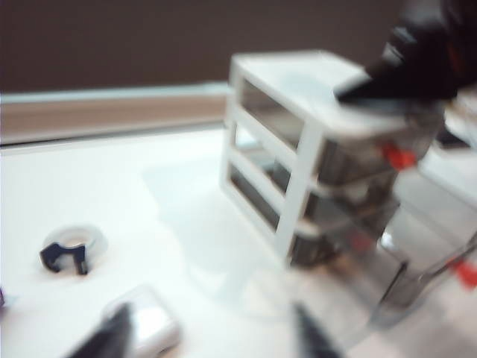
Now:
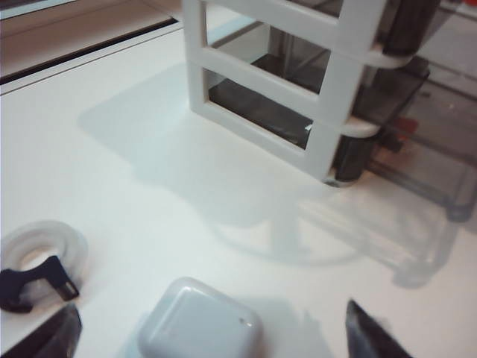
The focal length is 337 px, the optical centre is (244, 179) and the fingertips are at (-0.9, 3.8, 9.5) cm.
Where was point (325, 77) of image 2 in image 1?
[288, 188]
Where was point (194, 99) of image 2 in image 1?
[220, 180]
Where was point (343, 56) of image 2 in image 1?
[297, 177]
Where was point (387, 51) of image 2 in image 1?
[320, 179]
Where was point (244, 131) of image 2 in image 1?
[244, 211]
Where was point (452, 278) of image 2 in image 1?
out of view
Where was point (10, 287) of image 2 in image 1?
[52, 252]
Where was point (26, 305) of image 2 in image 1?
[56, 267]
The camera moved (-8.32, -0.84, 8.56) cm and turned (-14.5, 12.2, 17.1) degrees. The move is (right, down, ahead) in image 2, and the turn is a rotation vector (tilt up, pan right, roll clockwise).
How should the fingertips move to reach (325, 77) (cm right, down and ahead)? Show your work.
Same point in image 1: (288, 188)
Lens distortion: small
Corrected for the turn = (288, 188) rotated by (14.5, -12.2, -17.1) degrees = (205, 100)
Shift in x = 205 - 325 = -120 px
Pixels from centre = 205 - 244 = -39 px
Depth = (focal length * move right - pixels from centre * move ahead) / shift = (337 * (-8.32) - (-39) * 8.56) / (-120) = (-2803.84 - (-333.84)) / (-120) = -2470 / (-120) = 20.6 cm
Right of the camera = (x - centre x) * depth / focal length = (325 - 244) * 20.6 / 337 = 5.0 cm
Down from the camera = (y - centre y) * depth / focal length = (77 - 179) * 20.6 / 337 = -6.2 cm
Offset = (right, down, depth) - fingertips = (5.0, -6.2, 20.6) - (-0.9, 3.8, 9.5) = (5.9, -10.0, 11.1) cm
Would the fingertips close on that exact spot? no
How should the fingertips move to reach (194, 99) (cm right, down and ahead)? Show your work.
Same point in image 1: (220, 180)
Lens distortion: small
Corrected for the turn = (220, 180) rotated by (14.5, -12.2, -17.1) degrees = (133, 111)
Shift in x = 133 - 194 = -61 px
Pixels from centre = 133 - 244 = -111 px
Depth = (focal length * move right - pixels from centre * move ahead) / shift = (337 * (-8.32) - (-111) * 8.56) / (-61) = (-2803.84 - (-950.16)) / (-61) = -1853.68 / (-61) = 30.4 cm
Right of the camera = (x - centre x) * depth / focal length = (194 - 244) * 30.4 / 337 = -4.5 cm
Down from the camera = (y - centre y) * depth / focal length = (99 - 179) * 30.4 / 337 = -7.2 cm
Offset = (right, down, depth) - fingertips = (-4.5, -7.2, 30.4) - (-0.9, 3.8, 9.5) = (-3.6, -11.0, 20.9) cm
Would the fingertips close on that exact spot? no
